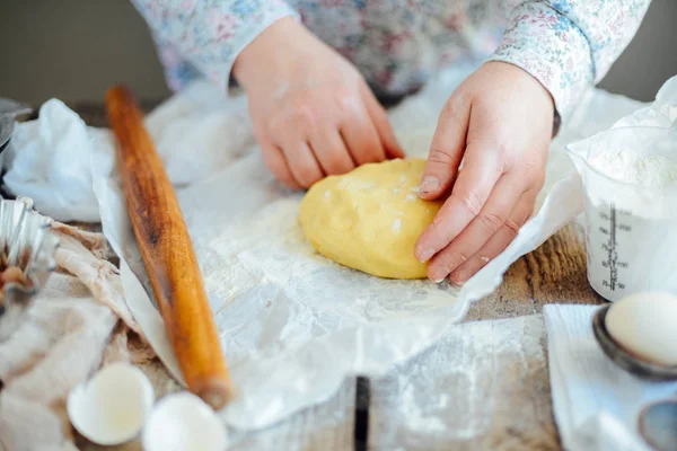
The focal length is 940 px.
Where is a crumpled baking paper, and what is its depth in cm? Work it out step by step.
Position in the image: (313, 292)
Endpoints: (141, 324), (638, 103)
Span in pixels = √((638 − 141)² + (324 − 103)²) = 544 px
Physical span ≈ 38.6 cm
Depth = focal length × physical span ÷ span in pixels = 940 × 38.6 ÷ 544 = 66.7 cm
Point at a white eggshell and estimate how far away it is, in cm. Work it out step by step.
Position in the image: (112, 405)
Endpoints: (76, 429), (148, 380)
Span in pixels = √((148 − 76)² + (429 − 380)²) = 87 px
Physical span ≈ 5.2 cm
Depth = focal length × physical span ÷ span in pixels = 940 × 5.2 ÷ 87 = 56.2 cm
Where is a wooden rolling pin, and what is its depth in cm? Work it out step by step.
Position in the image: (167, 253)
Endpoints: (115, 88), (217, 408)
Span in pixels = √((217 − 115)² + (408 − 88)²) = 336 px
Physical span ≈ 24.0 cm
Depth = focal length × physical span ÷ span in pixels = 940 × 24.0 ÷ 336 = 67.1 cm
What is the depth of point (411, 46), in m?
0.910
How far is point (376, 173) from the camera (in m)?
0.745
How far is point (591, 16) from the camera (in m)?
0.719
